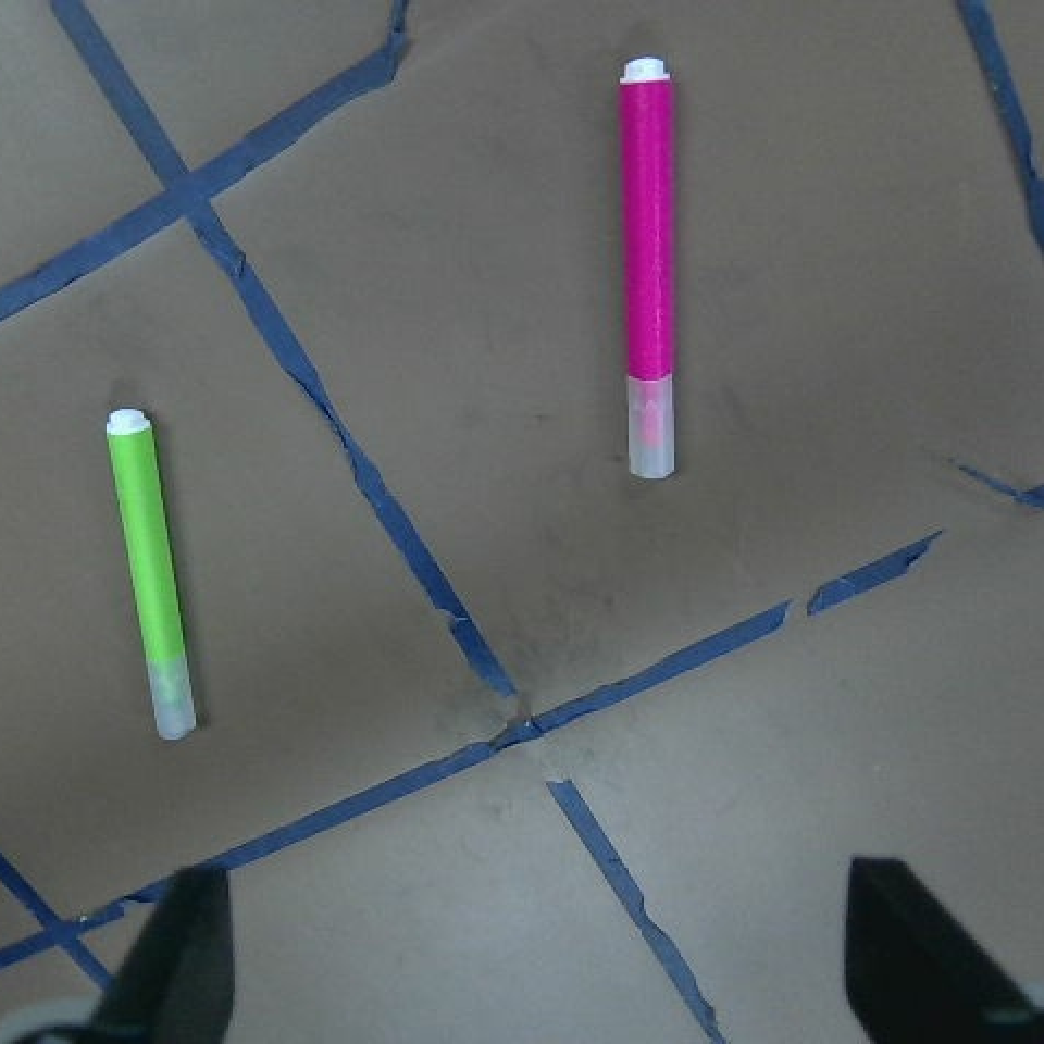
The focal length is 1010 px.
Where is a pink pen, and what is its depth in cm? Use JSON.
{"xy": [644, 88], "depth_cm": 30.4}
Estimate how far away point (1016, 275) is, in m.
0.330
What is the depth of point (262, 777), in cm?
41.9
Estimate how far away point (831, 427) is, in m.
0.353
